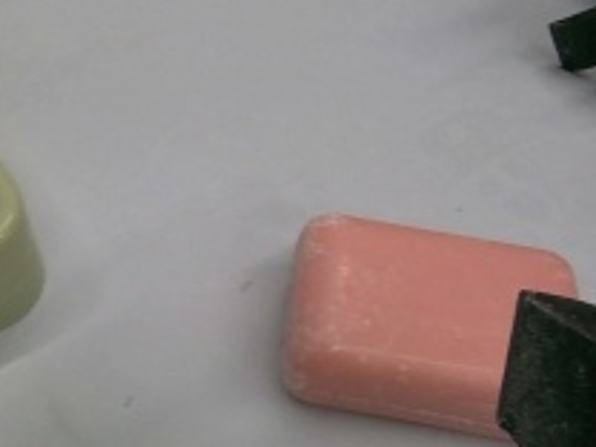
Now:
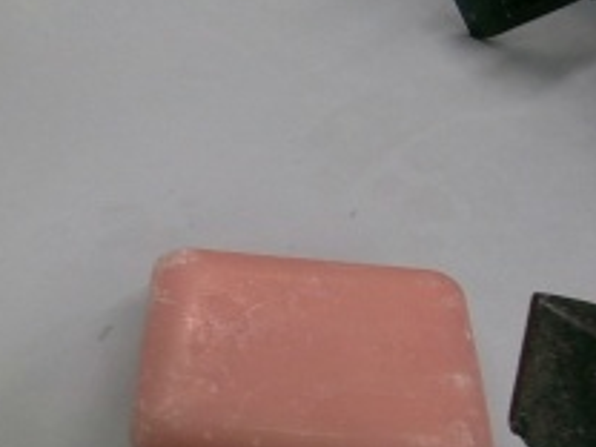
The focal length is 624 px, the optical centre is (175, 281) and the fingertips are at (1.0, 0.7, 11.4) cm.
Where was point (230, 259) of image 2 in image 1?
[374, 225]
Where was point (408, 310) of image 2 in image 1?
[528, 278]
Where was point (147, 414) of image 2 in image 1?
[311, 337]
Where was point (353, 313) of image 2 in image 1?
[481, 276]
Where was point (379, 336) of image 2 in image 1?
[504, 296]
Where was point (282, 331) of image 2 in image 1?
[422, 284]
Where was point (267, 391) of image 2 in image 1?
[412, 328]
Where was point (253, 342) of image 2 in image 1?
[398, 290]
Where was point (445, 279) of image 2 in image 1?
[557, 258]
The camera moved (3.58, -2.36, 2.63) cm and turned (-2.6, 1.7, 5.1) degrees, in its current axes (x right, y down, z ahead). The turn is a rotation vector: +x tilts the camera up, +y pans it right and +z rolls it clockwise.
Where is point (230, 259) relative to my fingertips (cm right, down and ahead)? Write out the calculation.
In image 1: (374, 225)
Lens distortion: small
With the camera's turn undone = (374, 225) rotated by (2.6, -1.7, -5.1) degrees = (348, 180)
Shift in x = 348 − 230 = 118 px
Pixels from centre = 348 − 175 = 173 px
Depth = (focal length × move right − pixels from centre × move ahead) / shift = (624 × 3.58 − 173 × 2.63) / 118 = (2233.92 − 454.99) / 118 = 1778.93 / 118 = 15.1 cm
Right of the camera = (x − centre x) × depth / focal length = (230 − 175) × 15.1 / 624 = 1.3 cm
Down from the camera = (y − centre y) × depth / focal length = (259 − 281) × 15.1 / 624 = -0.5 cm
Offset = (right, down, depth) − fingertips = (1.3, -0.5, 15.1) − (1.0, 0.7, 11.4) = (0.3, -1.2, 3.7) cm
Between the fingers? no
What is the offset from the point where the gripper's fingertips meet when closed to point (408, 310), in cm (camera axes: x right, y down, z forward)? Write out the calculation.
In image 1: (528, 278)
Lens distortion: small
With the camera's turn undone = (528, 278) rotated by (2.6, -1.7, -5.1) degrees = (502, 220)
Shift in x = 502 − 408 = 94 px
Pixels from centre = 502 − 175 = 327 px
Depth = (focal length × move right − pixels from centre × move ahead) / shift = (624 × 3.58 − 327 × 2.63) / 94 = (2233.92 − 860.01) / 94 = 1373.91 / 94 = 14.6 cm
Right of the camera = (x − centre x) × depth / focal length = (408 − 175) × 14.6 / 624 = 5.5 cm
Down from the camera = (y − centre y) × depth / focal length = (310 − 281) × 14.6 / 624 = 0.7 cm
Offset = (right, down, depth) − fingertips = (5.5, 0.7, 14.6) − (1.0, 0.7, 11.4) = (4.5, 0.0, 3.2) cm
Between the fingers? no
